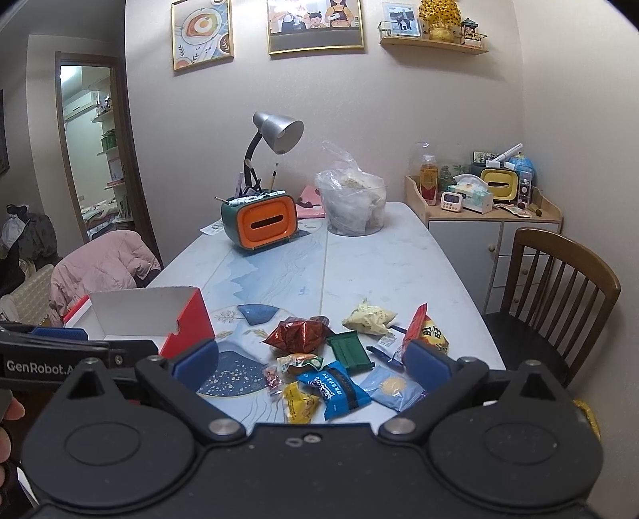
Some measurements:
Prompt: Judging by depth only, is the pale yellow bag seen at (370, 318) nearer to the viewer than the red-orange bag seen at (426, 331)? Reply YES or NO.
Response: NO

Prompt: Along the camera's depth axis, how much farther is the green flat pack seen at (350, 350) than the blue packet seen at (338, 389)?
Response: 9.2 cm

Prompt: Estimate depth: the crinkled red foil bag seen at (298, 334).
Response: 44.1 cm

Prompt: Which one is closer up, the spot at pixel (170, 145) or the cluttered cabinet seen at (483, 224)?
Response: the cluttered cabinet seen at (483, 224)

